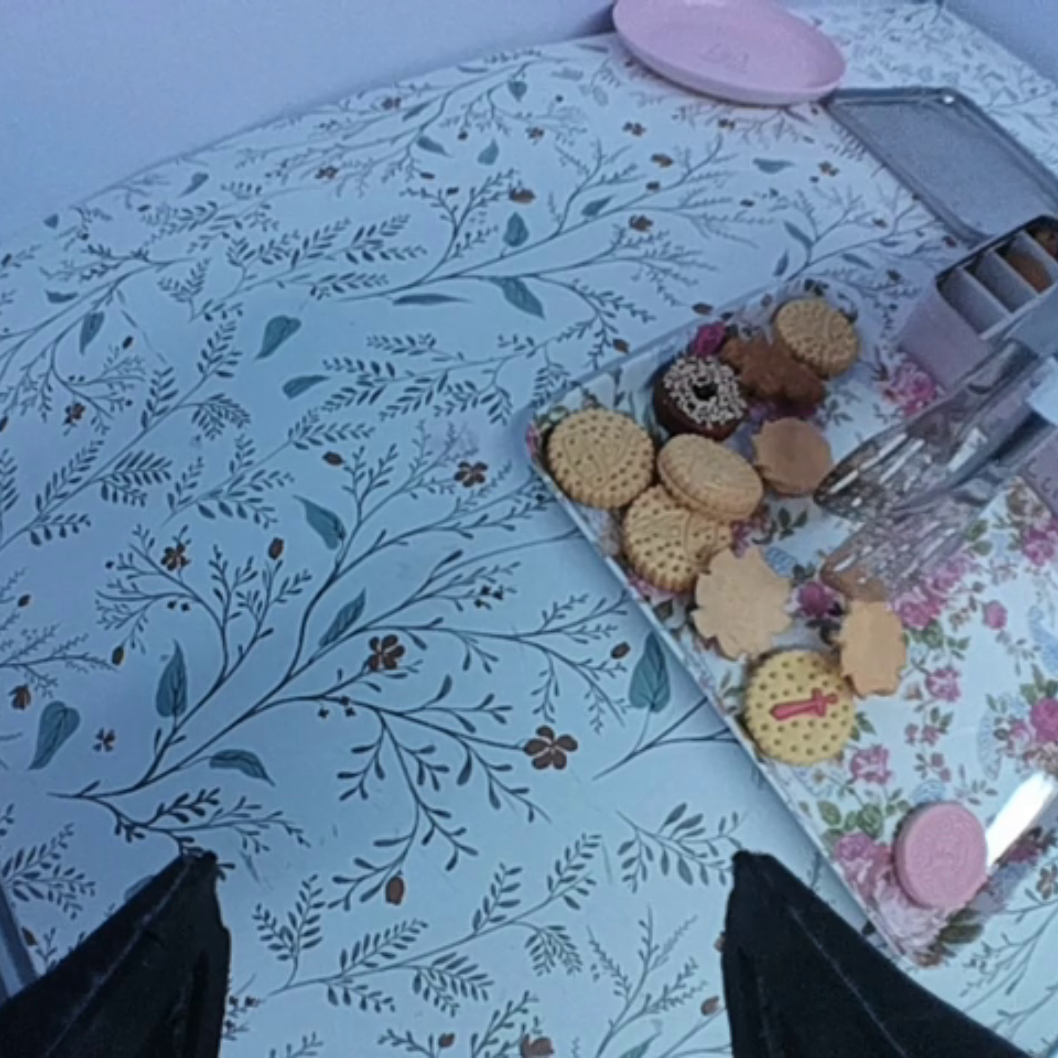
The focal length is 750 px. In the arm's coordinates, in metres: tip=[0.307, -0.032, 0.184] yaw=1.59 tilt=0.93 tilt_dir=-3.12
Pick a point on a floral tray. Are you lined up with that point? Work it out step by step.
Floral tray: pixel (1023, 688)
Spot straight below the gripper: (480, 892)
Gap right in the image ~ 0.250 m
Gap up in the image ~ 0.062 m
Image right, in the arm's axes = (cos(yaw), sin(yaw)) = (cos(1.59), sin(1.59)) = (-0.019, 1.000)
Image up, in the arm's axes = (-sin(yaw), cos(yaw)) = (-1.000, -0.019)
Move = gap right * image right + gap up * image up = 0.250 * (-0.019, 1.000) + 0.062 * (-1.000, -0.019) = (-0.067, 0.249) m
Goal = tip + move = (0.307, -0.032) + (-0.067, 0.249) = (0.240, 0.217) m
Length of the move = sqrt((-0.067)**2 + 0.249**2) = 0.258 m
Lined up (within 0.02 m)? 0.258 >= 0.02, so no
